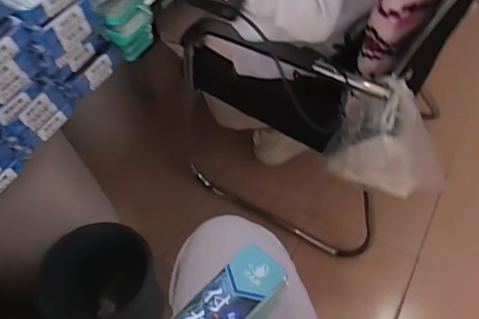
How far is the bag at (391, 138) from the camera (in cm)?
75.2
